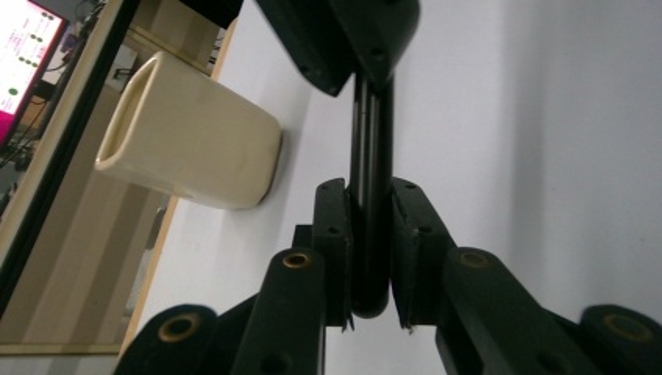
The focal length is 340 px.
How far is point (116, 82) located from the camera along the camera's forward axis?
1275mm

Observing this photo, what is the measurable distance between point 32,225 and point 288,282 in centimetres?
108.4

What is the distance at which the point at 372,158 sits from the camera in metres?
0.086

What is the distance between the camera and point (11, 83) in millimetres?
1337

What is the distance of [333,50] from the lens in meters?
0.101

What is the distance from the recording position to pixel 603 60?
0.135 meters

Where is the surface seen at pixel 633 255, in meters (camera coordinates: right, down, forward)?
(0.099, 0.022, 0.110)

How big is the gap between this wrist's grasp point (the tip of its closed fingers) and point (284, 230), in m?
0.140

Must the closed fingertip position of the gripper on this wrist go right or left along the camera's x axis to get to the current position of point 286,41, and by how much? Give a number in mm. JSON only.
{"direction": "left", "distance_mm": 22}

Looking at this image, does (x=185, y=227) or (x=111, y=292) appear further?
(x=111, y=292)

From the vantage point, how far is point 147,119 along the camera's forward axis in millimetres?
206

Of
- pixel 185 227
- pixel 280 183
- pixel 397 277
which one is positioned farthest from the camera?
pixel 185 227

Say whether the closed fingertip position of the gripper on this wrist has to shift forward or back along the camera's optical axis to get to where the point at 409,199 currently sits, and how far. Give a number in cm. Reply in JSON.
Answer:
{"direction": "back", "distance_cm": 2.6}

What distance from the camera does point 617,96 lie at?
0.128 m

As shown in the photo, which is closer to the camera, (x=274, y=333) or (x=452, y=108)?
(x=274, y=333)

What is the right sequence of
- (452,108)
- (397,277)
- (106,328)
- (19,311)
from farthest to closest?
(106,328), (19,311), (452,108), (397,277)

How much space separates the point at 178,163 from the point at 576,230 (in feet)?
0.708

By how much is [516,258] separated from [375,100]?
0.094 m

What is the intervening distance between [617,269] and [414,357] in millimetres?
84

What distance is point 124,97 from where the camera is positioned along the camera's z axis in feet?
0.867

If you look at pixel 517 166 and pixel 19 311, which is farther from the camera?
pixel 19 311

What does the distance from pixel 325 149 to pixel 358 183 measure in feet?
0.520

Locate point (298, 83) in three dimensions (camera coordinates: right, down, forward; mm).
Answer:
(-29, -92, 301)

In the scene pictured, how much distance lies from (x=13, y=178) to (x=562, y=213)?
2180 mm

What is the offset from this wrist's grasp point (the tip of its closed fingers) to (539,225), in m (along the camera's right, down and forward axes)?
(0.072, 0.008, 0.018)

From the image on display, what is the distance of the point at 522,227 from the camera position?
0.136 metres

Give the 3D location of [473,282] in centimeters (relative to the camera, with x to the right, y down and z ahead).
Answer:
(2.6, 1.7, 6.2)
